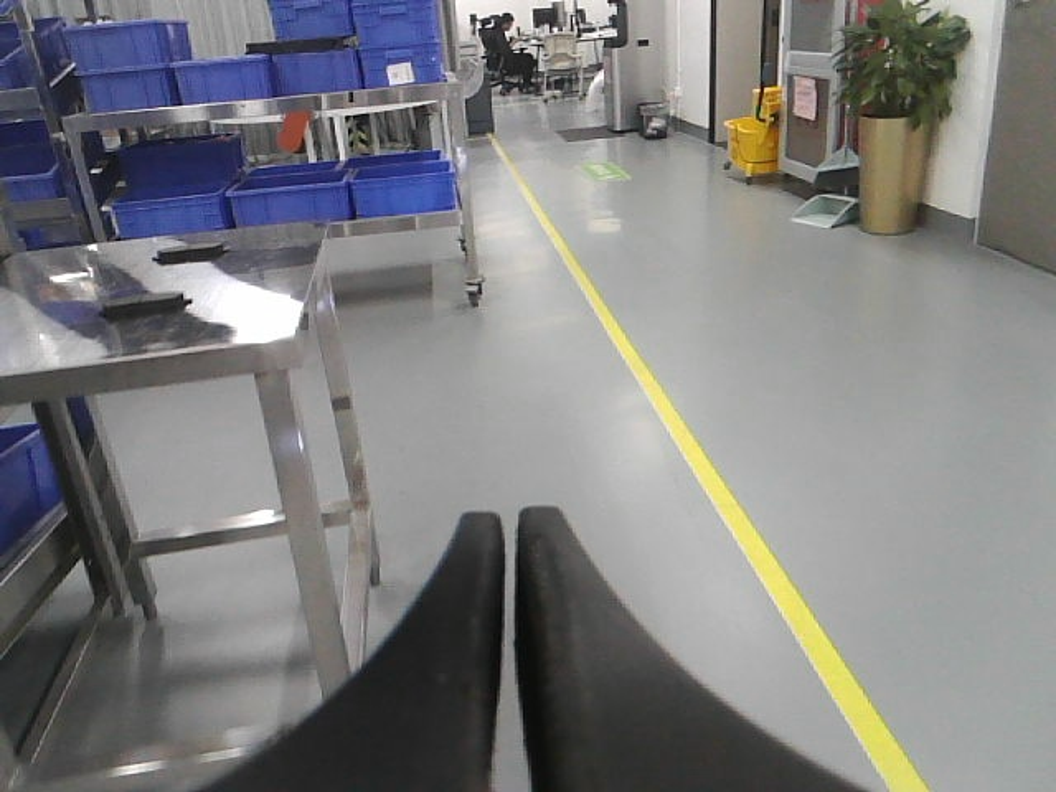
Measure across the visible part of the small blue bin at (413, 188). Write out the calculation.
Physical size ≈ 39.7 cm
Opposite edges: (354, 194), (454, 184)
Apparent size = √((454 − 354)² + (194 − 184)²) = 100 px
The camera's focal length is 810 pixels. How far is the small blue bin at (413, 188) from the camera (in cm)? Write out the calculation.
Distance from the camera = focal length × physical size / apparent size = 810 × 39.7 / 100 = 321.6 cm
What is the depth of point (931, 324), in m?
2.735
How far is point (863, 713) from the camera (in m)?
1.301
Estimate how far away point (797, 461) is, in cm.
200.7
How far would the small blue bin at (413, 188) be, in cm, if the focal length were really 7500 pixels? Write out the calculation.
Distance from the camera = focal length × physical size / apparent size = 7500 × 39.7 / 100 = 2977.5 cm
